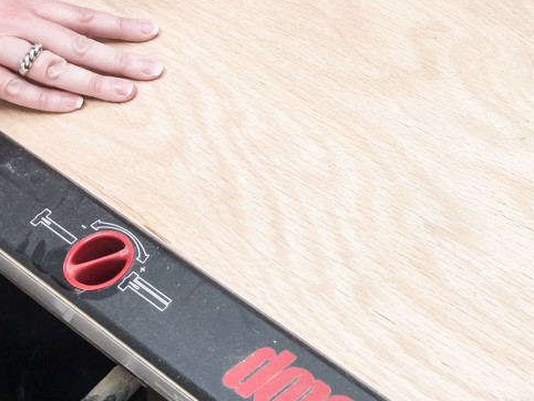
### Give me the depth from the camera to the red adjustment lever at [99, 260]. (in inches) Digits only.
26.0

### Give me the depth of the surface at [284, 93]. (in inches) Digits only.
28.4

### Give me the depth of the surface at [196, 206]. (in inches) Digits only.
26.6

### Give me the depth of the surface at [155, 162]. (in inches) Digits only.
27.2

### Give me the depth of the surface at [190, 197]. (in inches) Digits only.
26.7

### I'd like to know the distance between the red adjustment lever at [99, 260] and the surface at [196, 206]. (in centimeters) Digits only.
6.7

